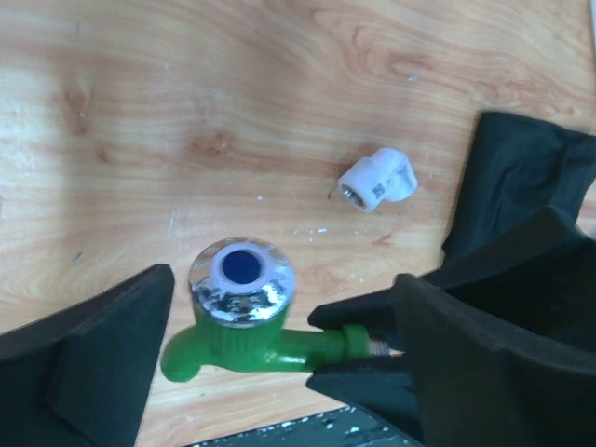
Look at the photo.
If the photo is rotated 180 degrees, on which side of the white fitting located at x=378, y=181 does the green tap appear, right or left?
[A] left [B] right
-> B
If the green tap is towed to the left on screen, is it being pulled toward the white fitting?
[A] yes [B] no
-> B
